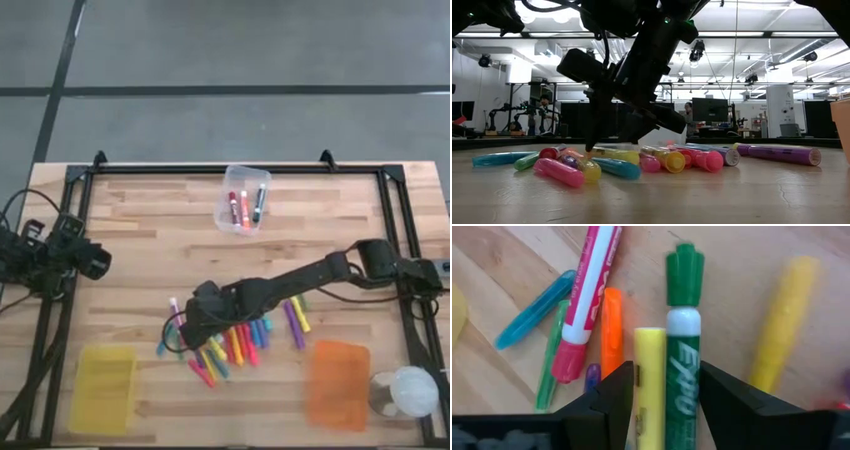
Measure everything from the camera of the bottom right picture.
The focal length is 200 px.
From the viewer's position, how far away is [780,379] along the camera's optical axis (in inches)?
3.60

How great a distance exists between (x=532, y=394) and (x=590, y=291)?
0.088m

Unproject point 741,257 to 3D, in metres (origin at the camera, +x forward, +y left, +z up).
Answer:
(0.093, -0.042, 0.037)

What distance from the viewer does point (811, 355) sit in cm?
8.7

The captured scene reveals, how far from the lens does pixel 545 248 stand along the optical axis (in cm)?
13.0

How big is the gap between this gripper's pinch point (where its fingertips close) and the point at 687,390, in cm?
2.1

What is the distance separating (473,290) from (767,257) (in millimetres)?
200

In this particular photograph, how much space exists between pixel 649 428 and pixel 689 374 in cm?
3.4

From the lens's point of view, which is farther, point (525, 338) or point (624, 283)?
point (525, 338)

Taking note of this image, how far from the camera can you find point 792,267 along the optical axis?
8.7 centimetres

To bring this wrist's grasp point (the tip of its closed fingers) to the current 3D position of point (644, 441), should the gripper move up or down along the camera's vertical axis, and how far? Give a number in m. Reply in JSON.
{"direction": "down", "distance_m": 0.032}

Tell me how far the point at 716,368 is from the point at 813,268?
0.059 meters

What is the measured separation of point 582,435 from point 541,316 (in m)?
0.111

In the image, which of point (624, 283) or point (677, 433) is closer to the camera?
point (677, 433)

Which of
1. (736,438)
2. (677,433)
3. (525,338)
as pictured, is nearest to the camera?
(736,438)

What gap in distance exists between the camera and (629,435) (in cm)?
12.2

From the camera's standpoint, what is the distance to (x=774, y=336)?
8.9cm

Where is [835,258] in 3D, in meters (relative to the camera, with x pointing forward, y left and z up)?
(0.082, -0.076, 0.032)

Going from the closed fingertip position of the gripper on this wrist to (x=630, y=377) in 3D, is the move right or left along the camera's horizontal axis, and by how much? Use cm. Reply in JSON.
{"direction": "left", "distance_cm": 1.9}

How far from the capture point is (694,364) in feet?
0.296

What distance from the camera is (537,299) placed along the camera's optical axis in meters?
0.129

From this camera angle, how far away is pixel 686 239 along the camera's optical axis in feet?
0.330

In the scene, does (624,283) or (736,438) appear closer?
(736,438)

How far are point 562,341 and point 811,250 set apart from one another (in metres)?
0.130

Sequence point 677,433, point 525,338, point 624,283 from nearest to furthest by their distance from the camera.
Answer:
point 677,433 < point 624,283 < point 525,338

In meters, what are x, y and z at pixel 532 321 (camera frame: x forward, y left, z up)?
(0.133, 0.078, 0.011)

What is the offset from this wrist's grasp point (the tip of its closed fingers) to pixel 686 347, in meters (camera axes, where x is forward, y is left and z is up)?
(-0.020, -0.005, 0.014)
